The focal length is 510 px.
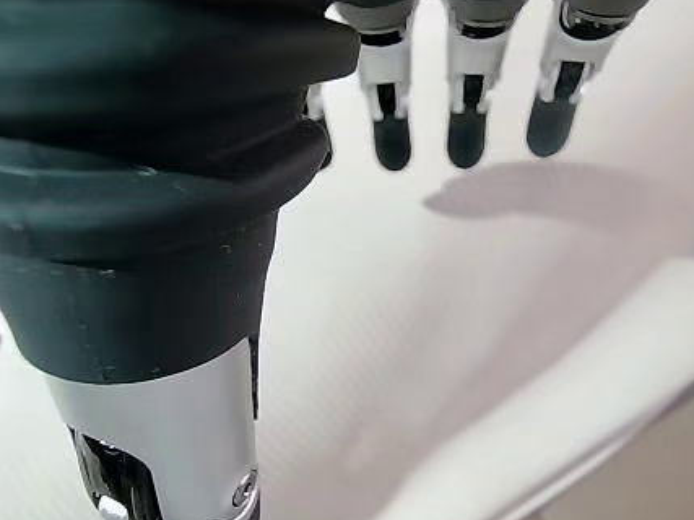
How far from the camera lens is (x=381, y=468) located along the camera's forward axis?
0.774 ft

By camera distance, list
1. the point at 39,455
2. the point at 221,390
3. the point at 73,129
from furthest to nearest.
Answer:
1. the point at 39,455
2. the point at 221,390
3. the point at 73,129

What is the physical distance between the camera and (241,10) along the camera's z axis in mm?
50

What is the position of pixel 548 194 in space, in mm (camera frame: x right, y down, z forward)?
(85, -28, 211)

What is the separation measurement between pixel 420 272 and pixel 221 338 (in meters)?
0.147

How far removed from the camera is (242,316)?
67mm

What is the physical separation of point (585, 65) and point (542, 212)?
78 mm

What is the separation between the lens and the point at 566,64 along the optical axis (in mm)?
142

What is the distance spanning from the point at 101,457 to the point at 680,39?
258 mm

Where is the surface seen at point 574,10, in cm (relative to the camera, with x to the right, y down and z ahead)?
(5.4, -5.9, 12.2)

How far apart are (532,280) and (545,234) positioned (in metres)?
0.021

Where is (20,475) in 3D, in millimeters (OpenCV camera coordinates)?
(-114, 76, 187)

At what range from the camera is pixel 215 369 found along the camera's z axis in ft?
0.217

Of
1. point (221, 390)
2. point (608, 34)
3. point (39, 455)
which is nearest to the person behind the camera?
point (221, 390)

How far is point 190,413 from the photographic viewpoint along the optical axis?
6.7 centimetres

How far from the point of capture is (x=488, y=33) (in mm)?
140

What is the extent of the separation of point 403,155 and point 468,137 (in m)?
0.022

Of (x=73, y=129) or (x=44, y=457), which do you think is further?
(x=44, y=457)

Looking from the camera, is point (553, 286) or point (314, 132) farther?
point (553, 286)

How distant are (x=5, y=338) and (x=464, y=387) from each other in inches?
7.27

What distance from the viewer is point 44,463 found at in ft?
0.615

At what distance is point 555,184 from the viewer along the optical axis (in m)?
0.210

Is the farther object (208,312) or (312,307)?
(312,307)
